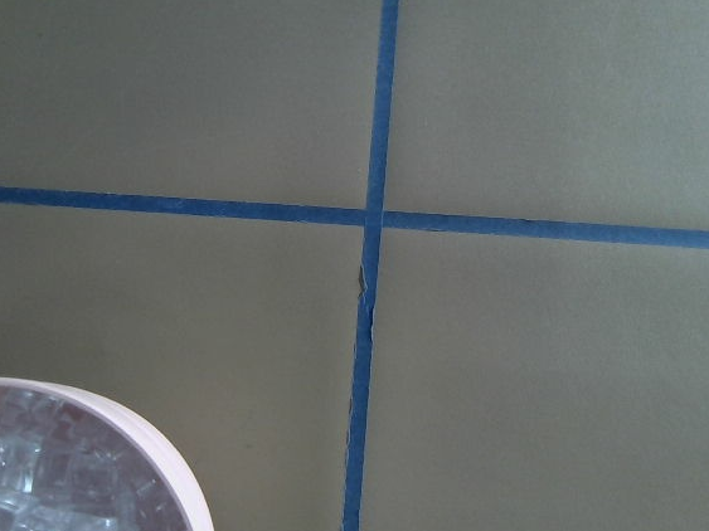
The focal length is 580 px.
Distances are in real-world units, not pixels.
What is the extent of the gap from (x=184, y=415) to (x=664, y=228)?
0.988 feet

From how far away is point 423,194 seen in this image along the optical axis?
34.7 cm

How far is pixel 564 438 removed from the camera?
0.335 meters

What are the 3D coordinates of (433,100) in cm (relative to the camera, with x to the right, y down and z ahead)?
(4.7, -9.9, 35.0)

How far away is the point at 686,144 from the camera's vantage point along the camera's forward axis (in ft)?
1.119

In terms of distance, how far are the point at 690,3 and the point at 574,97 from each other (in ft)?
0.287

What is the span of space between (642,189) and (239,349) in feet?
0.831

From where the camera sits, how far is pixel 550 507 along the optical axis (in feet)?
1.094

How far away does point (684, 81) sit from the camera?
343mm

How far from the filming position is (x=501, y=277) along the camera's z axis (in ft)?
1.122

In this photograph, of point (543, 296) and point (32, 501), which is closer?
point (32, 501)

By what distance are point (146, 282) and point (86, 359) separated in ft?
0.196

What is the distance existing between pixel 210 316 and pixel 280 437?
0.272 feet

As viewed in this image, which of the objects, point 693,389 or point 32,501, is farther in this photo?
point 693,389

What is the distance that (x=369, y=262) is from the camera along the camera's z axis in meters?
0.346

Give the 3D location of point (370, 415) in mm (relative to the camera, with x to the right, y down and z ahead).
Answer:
(10, 88, 341)

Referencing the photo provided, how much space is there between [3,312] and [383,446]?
0.811 feet

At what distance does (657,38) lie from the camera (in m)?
0.345

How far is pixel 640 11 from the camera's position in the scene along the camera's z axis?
1.137ft

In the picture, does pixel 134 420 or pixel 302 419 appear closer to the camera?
pixel 134 420

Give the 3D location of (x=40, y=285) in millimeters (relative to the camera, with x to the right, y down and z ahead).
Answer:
(-194, 12, 355)
